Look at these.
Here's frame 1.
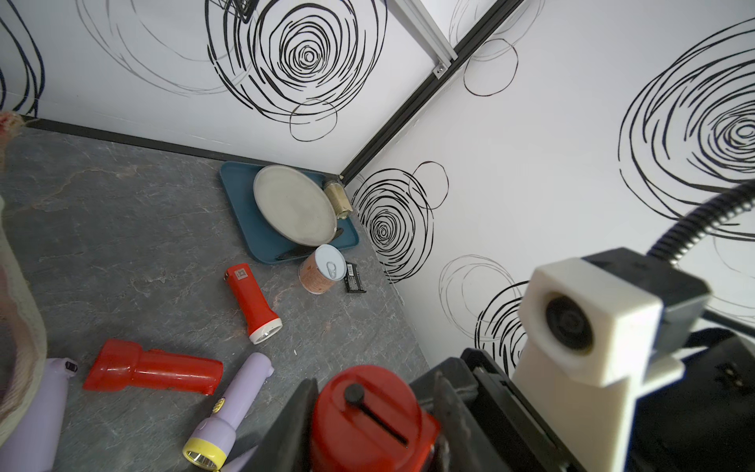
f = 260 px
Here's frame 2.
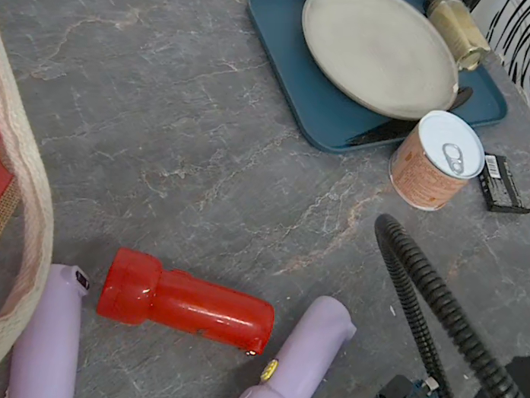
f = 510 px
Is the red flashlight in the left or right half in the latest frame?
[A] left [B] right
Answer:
[A]
